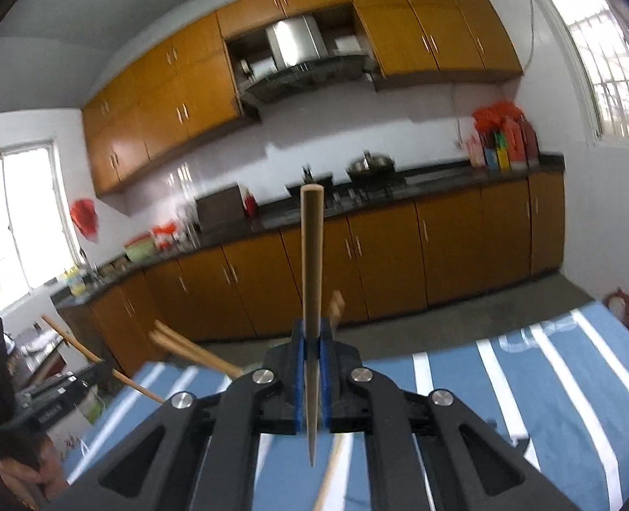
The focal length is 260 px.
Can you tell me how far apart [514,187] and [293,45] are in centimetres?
161.4

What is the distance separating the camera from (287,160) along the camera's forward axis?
184.3 centimetres

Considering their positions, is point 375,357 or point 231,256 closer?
point 375,357

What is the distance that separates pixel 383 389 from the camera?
6.7 centimetres

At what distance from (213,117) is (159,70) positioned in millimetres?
695

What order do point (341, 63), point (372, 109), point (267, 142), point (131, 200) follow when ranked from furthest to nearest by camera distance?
point (131, 200) > point (267, 142) > point (372, 109) > point (341, 63)

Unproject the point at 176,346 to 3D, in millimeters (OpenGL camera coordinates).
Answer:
(-160, -105, -262)

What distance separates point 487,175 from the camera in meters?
1.282

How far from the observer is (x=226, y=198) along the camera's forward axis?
1941 mm

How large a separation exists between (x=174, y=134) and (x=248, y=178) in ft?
2.204

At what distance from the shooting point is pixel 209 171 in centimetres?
193.6

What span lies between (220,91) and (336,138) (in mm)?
878

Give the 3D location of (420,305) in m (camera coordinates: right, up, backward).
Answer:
(0.652, -0.304, -1.498)

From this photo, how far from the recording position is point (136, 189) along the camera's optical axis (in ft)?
6.786

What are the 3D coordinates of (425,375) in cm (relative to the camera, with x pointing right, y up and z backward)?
(19.4, -20.7, -39.1)

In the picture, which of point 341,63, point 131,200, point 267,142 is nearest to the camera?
point 341,63

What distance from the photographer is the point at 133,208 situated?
2138 mm

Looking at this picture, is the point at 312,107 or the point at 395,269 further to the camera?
the point at 312,107

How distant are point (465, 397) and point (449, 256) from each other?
3.939ft

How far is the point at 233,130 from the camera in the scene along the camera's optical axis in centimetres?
172.5

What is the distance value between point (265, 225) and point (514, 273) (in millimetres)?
1628

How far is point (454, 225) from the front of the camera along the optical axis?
1302 millimetres

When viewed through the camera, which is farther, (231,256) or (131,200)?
(131,200)
